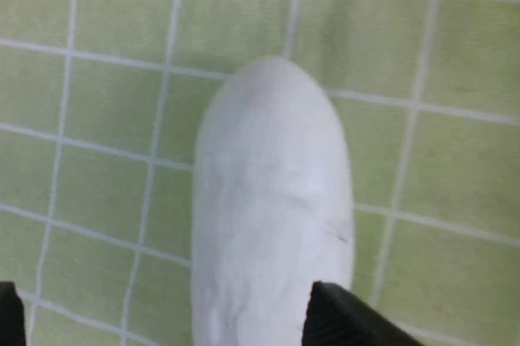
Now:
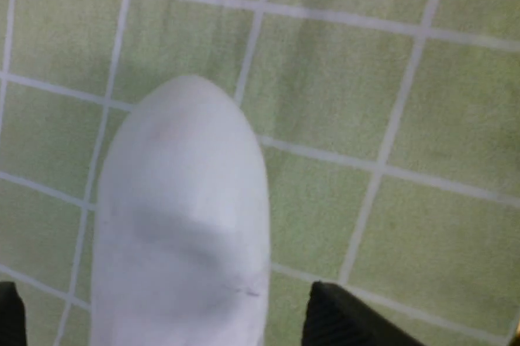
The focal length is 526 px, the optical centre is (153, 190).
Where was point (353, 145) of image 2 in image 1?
[389, 87]
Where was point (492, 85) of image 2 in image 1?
[502, 29]
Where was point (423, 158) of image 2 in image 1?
[449, 93]
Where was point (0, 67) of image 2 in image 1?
[64, 46]
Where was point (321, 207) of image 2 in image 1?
[363, 143]
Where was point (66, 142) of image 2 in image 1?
[129, 106]
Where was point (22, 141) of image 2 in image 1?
[87, 109]
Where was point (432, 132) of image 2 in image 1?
[455, 71]
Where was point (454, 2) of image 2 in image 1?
out of view
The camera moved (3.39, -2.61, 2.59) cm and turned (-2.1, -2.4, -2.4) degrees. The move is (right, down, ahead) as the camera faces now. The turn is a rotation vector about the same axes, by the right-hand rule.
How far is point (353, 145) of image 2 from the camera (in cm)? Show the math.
Match in image 1: (389, 87)
Lens distortion: small
With the camera's turn undone = (389, 87) rotated by (2.1, 2.4, 2.4) degrees = (423, 75)
Disparity in x = 423 - 353 = 70 px
Pixels from centre = 423 - 153 = 270 px
Depth = (focal length * move right - pixels from centre * move ahead) / disparity = (526 * 3.39 - 270 * 2.59) / 70 = (1783.14 - 699.3) / 70 = 1083.84 / 70 = 15.5 cm
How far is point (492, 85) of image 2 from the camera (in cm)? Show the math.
Match in image 1: (502, 29)
Lens distortion: small
With the camera's turn undone = (502, 29) rotated by (2.1, 2.4, 2.4) degrees = (546, 18)
Disparity in y = 18 - 85 = -67 px
Pixels from centre = 18 - 190 = -172 px
Depth = (focal length * move down - pixels from centre * move ahead) / disparity = (526 * (-2.61) - (-172) * 2.59) / (-67) = (-1372.86 - (-445.48)) / (-67) = -927.38 / (-67) = 13.8 cm
